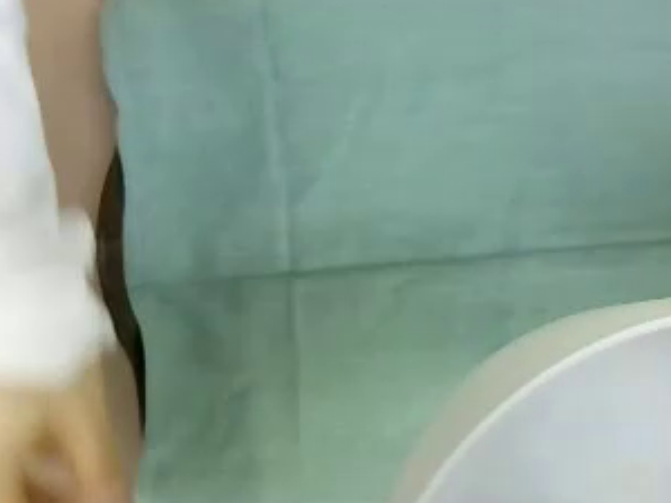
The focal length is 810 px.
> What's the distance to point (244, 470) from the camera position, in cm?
Point (244, 470) lies at roughly 41.0 cm from the camera.
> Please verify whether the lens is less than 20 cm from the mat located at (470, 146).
No
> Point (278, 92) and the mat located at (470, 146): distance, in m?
The straight-line distance between point (278, 92) and the mat located at (470, 146) is 0.104 m.
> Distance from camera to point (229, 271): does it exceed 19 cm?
Yes
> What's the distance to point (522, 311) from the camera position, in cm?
Along the camera's viewing axis, point (522, 311) is 43.2 cm out.
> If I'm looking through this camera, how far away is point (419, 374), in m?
The estimated depth of point (419, 374) from the camera is 0.427 m.
